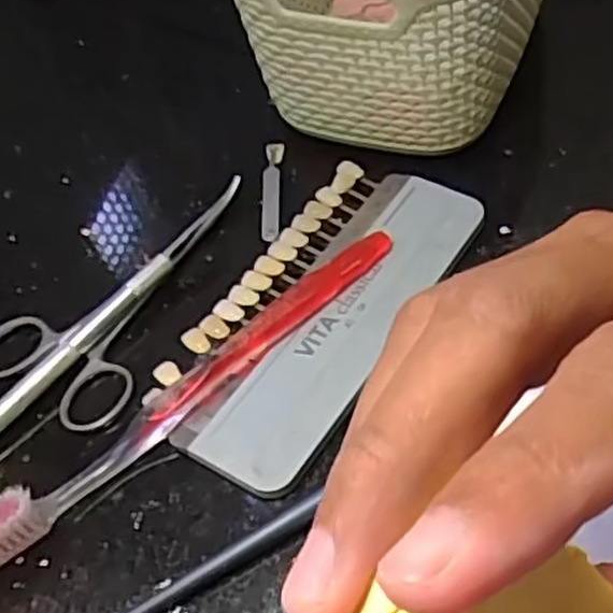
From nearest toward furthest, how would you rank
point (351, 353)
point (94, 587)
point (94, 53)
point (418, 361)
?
point (418, 361)
point (94, 587)
point (351, 353)
point (94, 53)

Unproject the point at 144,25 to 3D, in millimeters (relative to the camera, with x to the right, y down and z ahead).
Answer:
(-83, -148, 438)

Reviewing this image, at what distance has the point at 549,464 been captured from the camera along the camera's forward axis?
8.8 cm

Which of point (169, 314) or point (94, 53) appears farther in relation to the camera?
point (94, 53)

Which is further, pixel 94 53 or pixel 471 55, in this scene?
pixel 94 53

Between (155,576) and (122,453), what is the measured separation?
1.80 inches

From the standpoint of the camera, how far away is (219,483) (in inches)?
10.35

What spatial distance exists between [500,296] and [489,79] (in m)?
0.223

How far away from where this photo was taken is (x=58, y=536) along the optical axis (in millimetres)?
263

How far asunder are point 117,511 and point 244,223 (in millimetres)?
132

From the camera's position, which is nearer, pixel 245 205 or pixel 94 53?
pixel 245 205

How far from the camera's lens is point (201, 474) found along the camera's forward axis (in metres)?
0.266

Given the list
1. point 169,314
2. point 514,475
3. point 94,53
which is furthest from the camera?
point 94,53

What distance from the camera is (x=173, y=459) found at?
0.886ft

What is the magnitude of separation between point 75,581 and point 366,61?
0.693ft

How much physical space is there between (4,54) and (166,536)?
12.27 inches

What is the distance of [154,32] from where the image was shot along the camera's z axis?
432mm

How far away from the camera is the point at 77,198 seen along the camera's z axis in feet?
1.203

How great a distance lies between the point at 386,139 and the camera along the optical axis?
1.098 feet

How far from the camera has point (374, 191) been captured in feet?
1.079

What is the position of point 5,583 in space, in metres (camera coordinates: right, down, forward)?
(-0.094, 0.089, 0.256)

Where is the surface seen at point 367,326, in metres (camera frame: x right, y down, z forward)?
(0.023, 0.008, 0.286)

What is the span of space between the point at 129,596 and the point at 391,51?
21.1cm
